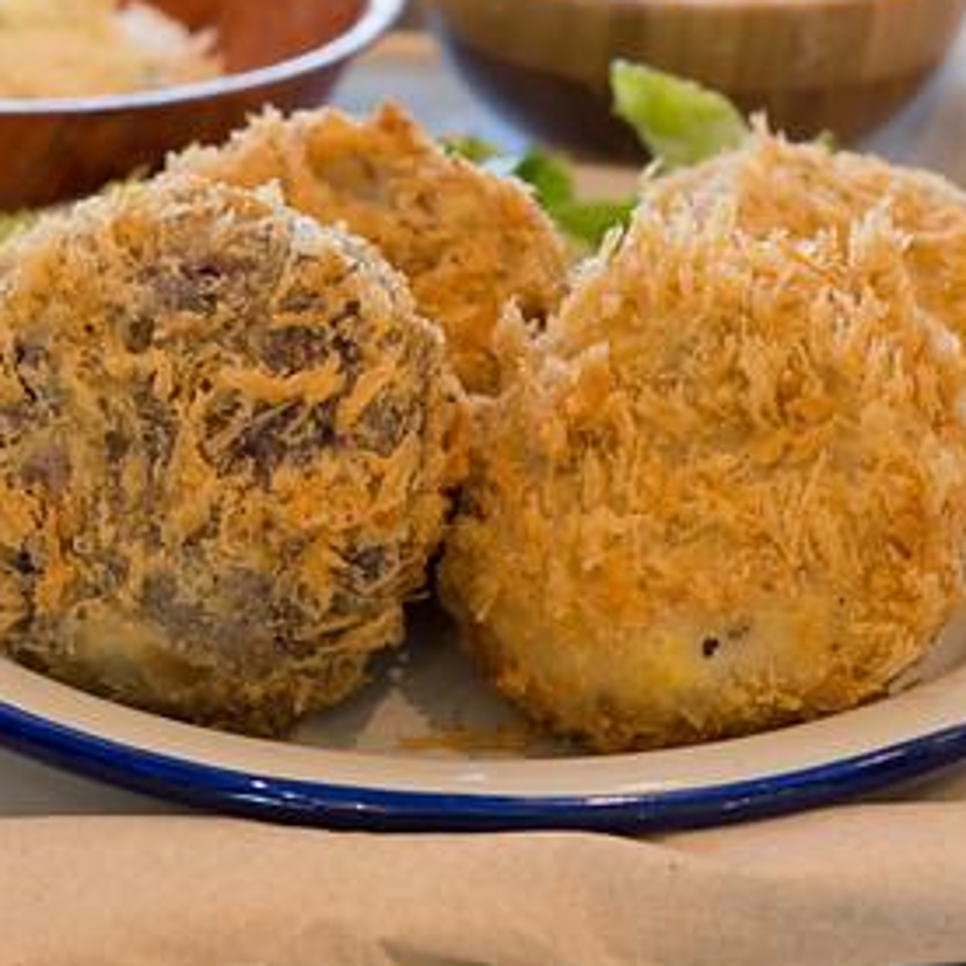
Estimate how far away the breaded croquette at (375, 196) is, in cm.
43.0
